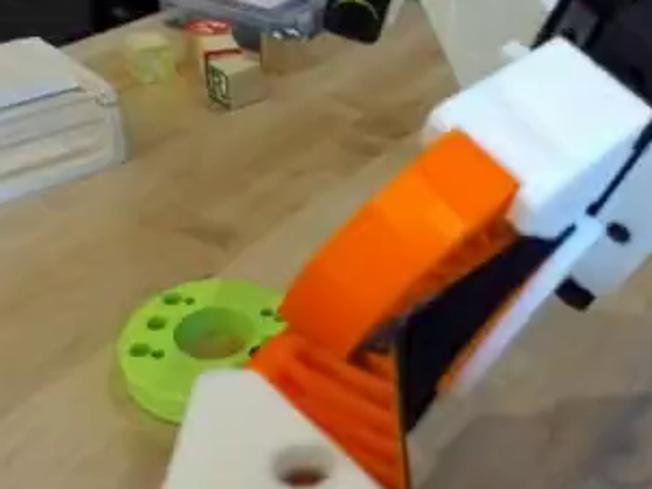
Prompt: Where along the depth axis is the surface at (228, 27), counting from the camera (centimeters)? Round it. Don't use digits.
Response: sixty-eight centimetres

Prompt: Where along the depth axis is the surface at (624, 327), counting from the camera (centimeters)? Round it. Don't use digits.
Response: forty-two centimetres

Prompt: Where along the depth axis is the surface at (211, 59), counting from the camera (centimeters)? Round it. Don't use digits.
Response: sixty-three centimetres

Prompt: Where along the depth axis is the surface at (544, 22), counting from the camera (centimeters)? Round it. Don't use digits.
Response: twenty-two centimetres

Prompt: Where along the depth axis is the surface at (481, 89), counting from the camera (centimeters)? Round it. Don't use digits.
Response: eighteen centimetres

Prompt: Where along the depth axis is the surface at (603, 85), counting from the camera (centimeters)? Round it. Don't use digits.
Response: nineteen centimetres

